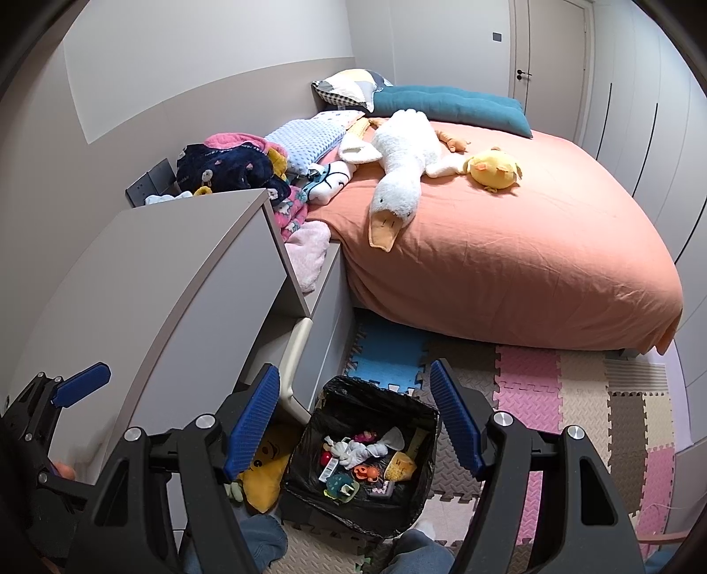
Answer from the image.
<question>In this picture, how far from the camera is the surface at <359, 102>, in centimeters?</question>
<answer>140.6 cm</answer>
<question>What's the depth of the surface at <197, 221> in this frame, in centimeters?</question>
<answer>34.2 cm</answer>
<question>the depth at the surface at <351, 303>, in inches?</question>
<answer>39.6 in</answer>
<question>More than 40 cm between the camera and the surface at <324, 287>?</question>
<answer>Yes</answer>
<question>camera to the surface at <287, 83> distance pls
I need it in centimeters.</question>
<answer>108.6 cm</answer>
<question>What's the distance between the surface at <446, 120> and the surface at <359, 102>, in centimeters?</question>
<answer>57.9 cm</answer>
